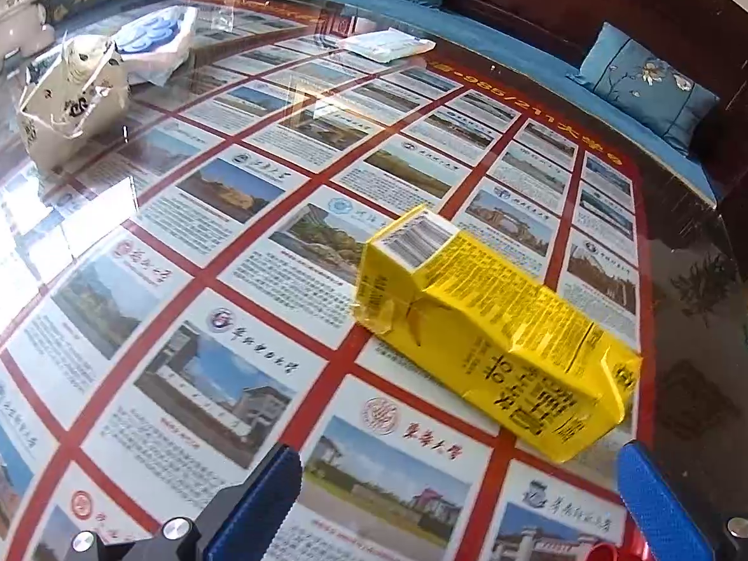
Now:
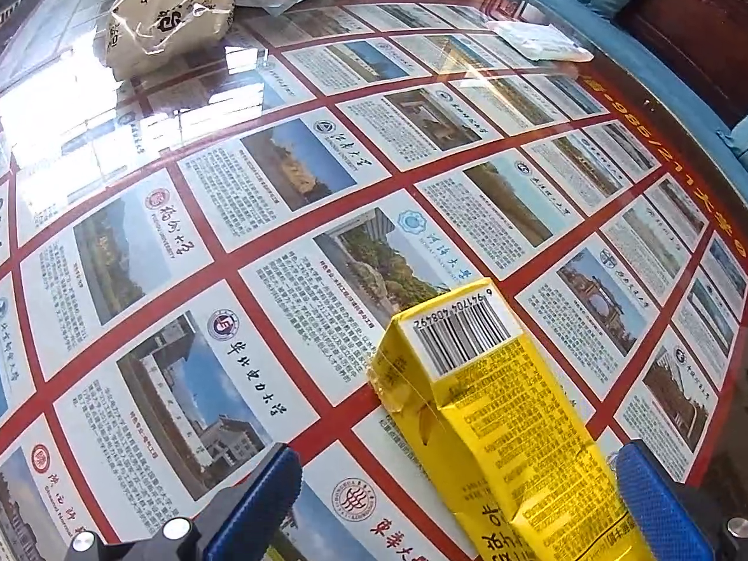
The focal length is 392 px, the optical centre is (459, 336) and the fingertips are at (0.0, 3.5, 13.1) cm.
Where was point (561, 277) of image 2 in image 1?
[470, 214]
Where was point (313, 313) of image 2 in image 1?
[290, 288]
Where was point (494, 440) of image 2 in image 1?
[471, 300]
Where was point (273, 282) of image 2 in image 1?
[250, 276]
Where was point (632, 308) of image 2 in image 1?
[536, 222]
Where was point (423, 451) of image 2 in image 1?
[420, 352]
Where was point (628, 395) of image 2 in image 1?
[559, 284]
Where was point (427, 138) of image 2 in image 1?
[325, 145]
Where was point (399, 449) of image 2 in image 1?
[399, 366]
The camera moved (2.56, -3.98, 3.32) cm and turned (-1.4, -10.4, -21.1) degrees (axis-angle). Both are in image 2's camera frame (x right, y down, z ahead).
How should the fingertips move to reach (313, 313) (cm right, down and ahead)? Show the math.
In image 1: (290, 288)
Lens distortion: small
Without the rotation = (290, 288) rotated by (1.4, 10.4, 21.1) degrees = (395, 239)
Disparity in x = 395 − 313 = 82 px
Pixels from centre = 395 − 459 = -64 px
Depth = (focal length × move right − pixels from centre × move ahead) ÷ disparity = (392 × 2.56 − (-64) × 3.32) ÷ 82 = (1003.52 − (-212.48)) ÷ 82 = 1216 ÷ 82 = 14.8 cm
Right of the camera ≈ -5.8 cm
Down from the camera ≈ -0.9 cm
From the fingertips = (right, down, depth) − fingertips = (-5.8, -0.9, 14.8) − (0.0, 3.5, 13.1) = (-5.8, -4.4, 1.7) cm
Between the fingers? no
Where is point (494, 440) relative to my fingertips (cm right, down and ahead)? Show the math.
In image 1: (471, 300)
Lens distortion: small
Without the rotation = (471, 300) rotated by (1.4, 10.4, 21.1) degrees = (556, 310)
Disparity in y = 310 − 440 = -130 px
Pixels from centre = 310 − 336 = -26 px
Depth = (focal length × move down − pixels from centre × move ahead) ÷ disparity = (392 × (-3.98) − (-26) × 3.32) ÷ (-130) = (-1560.16 − (-86.32)) ÷ (-130) = -1473.84 ÷ (-130) = 11.3 cm
Right of the camera = (x − centre x) × depth ÷ focal length = (494 − 459) × 11.3 ÷ 392 = 1.0 cm
Down from the camera = (y − centre y) × depth ÷ focal length = (440 − 336) × 11.3 ÷ 392 = 3.0 cm
From the fingertips = (right, down, depth) − fingertips = (1.0, 3.0, 11.3) − (0.0, 3.5, 13.1) = (1.0, -0.5, -1.8) cm
Between the fingers? yes
